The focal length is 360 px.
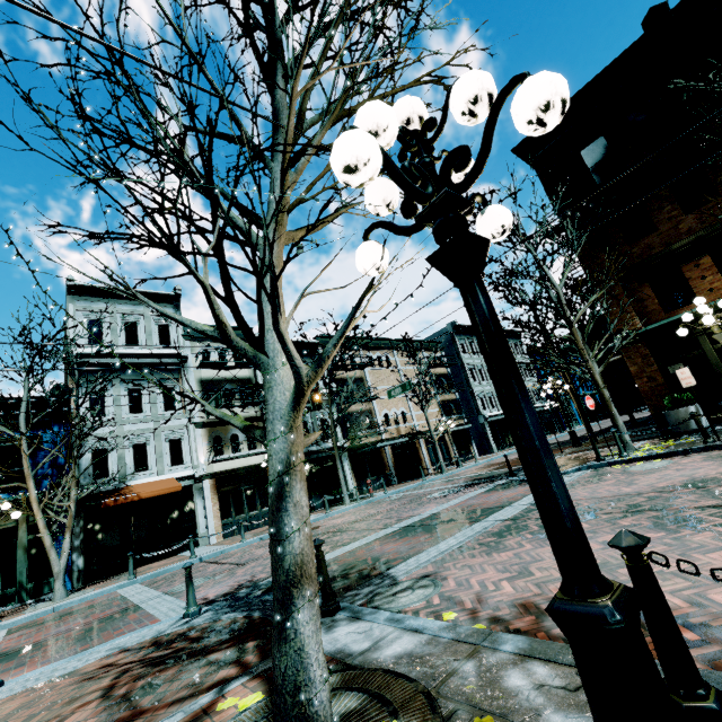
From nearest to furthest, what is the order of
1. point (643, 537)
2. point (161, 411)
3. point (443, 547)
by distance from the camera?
point (643, 537) → point (443, 547) → point (161, 411)

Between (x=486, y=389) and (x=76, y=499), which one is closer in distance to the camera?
(x=76, y=499)

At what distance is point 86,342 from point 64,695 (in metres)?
18.1

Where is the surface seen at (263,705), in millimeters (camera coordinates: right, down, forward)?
(-787, 2780, 2912)

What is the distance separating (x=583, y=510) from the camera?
679 cm

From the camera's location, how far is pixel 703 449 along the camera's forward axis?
9297 millimetres

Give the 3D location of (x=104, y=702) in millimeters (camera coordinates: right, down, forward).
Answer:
(-2688, 3574, 3781)

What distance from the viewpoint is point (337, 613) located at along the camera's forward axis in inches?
176

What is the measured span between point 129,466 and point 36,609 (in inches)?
268

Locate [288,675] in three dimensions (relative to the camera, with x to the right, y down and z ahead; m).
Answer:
(-0.47, 2.01, 2.31)

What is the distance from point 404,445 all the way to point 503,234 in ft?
91.6

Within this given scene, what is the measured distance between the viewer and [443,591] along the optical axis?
15.4 feet

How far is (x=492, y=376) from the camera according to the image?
1810 mm

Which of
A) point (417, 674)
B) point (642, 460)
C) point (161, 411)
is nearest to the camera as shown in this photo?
point (417, 674)

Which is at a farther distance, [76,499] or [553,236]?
[553,236]

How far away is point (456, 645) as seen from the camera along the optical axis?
10.1 ft

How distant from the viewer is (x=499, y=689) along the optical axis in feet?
7.88

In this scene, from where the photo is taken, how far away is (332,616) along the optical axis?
443 cm

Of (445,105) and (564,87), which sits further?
(445,105)

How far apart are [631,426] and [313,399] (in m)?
20.6

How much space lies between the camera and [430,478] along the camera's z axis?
2266 cm

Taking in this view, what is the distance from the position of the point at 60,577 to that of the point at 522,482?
627 inches

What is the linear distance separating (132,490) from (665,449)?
20171mm
